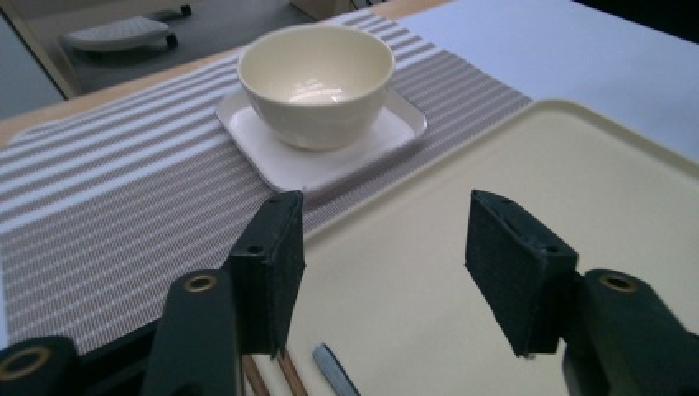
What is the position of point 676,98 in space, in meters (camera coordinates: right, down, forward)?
(0.329, -0.101, 0.359)

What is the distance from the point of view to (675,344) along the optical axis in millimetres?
53

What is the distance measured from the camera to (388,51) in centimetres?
28.3

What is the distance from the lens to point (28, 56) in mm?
1040

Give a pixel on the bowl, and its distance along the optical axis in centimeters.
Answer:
(319, 81), 32.9 centimeters

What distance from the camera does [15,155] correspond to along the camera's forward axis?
30.6cm

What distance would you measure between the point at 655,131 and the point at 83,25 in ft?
4.715

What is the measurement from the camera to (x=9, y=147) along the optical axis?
0.315 meters

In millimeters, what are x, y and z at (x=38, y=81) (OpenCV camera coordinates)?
(-957, -357, 1090)

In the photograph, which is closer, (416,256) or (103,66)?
(416,256)

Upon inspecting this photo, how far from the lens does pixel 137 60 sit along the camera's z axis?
1.569 meters

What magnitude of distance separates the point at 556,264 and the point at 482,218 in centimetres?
2.5

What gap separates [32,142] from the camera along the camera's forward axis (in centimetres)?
31.8

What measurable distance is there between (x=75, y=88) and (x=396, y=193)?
1.474 meters

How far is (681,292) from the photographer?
0.220 meters

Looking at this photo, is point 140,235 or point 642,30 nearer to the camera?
point 140,235

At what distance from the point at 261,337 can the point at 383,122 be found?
27.6cm

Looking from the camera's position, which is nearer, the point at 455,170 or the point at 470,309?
the point at 470,309
